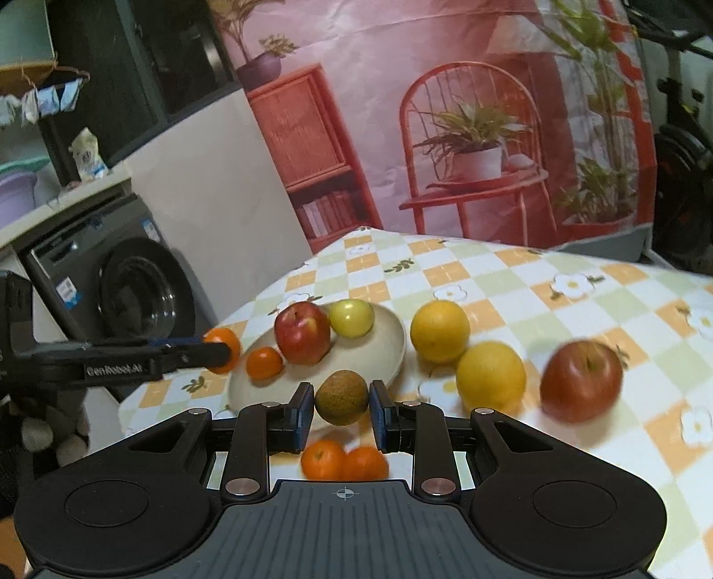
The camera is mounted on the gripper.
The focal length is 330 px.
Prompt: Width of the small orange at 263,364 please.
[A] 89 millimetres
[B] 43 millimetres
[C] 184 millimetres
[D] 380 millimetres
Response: [B]

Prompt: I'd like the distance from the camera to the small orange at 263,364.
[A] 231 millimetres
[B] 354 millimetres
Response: [B]

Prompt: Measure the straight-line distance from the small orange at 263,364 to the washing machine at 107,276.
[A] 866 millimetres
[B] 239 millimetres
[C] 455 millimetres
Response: [A]

